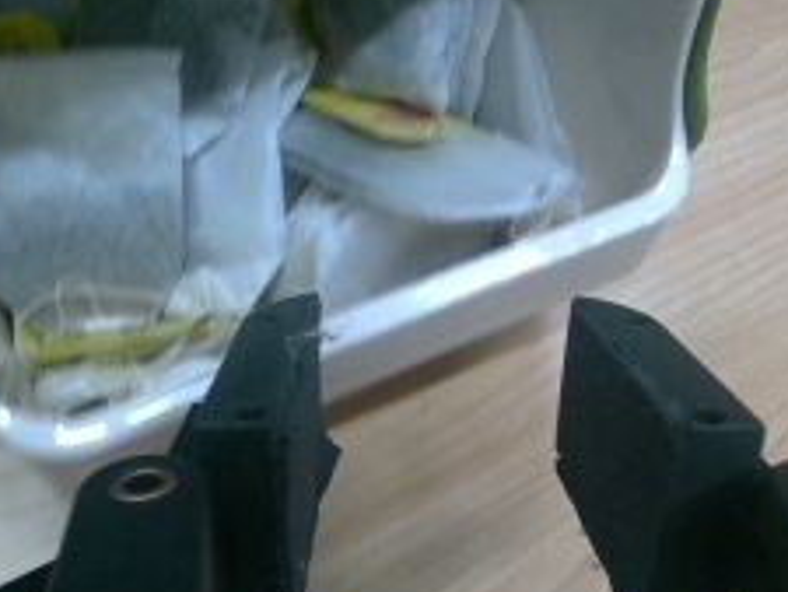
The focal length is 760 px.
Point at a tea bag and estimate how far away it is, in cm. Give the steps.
Pixel: (68, 113)
Opposite edges: (65, 55), (71, 279)
Size in pixels = √((71 - 65)² + (279 - 55)²) = 224 px
Actual size ≈ 4.2 cm
Distance = focal length · actual size / size in pixels = 760 · 4.2 / 224 = 14.2 cm
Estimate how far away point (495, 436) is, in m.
0.18
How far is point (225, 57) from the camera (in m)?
0.15
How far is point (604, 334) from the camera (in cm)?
9.2
